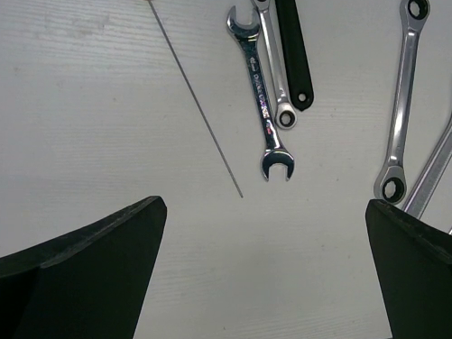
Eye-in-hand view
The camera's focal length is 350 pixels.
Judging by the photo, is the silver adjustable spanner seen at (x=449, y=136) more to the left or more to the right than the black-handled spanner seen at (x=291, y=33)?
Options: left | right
right
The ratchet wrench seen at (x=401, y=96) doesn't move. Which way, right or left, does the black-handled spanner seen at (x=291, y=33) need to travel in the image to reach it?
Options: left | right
right
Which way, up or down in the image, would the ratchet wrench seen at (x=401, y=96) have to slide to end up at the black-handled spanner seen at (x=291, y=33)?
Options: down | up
up
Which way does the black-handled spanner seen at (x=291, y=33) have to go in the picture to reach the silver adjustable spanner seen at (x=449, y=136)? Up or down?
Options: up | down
down
